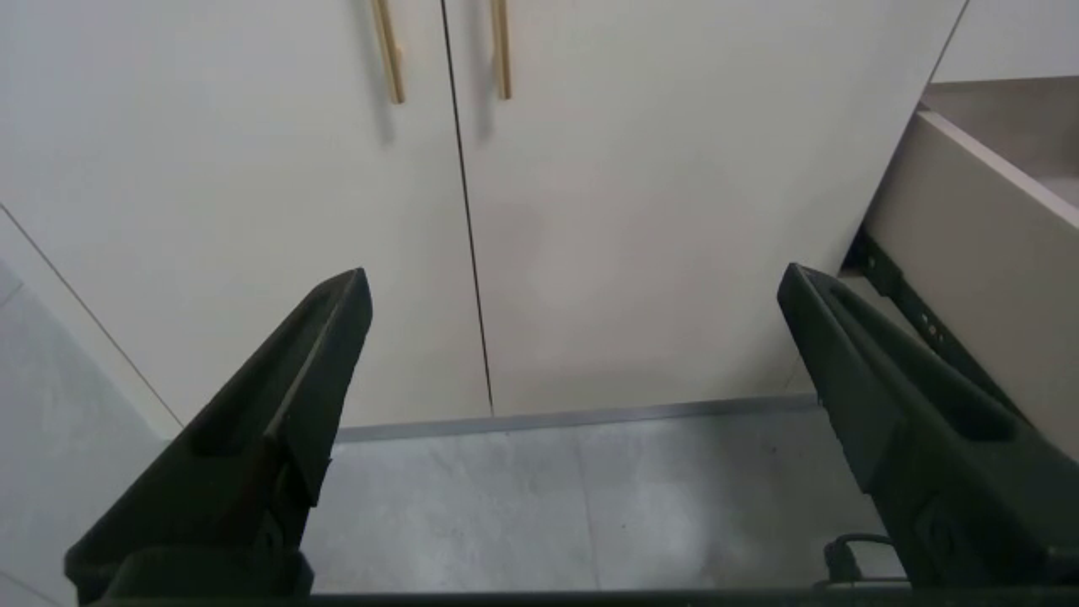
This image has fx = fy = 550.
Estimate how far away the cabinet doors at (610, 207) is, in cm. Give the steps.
True size ≈ 40.1 cm
Edge pixels: (471, 207), (865, 207)
Size in pixels = 865 − 471 = 394 px
Distance = focal length × true size / size in pixels = 550 × 40.1 / 394 = 56.0 cm
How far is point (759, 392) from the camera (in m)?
0.762
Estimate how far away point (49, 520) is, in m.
0.540
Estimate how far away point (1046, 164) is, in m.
0.641
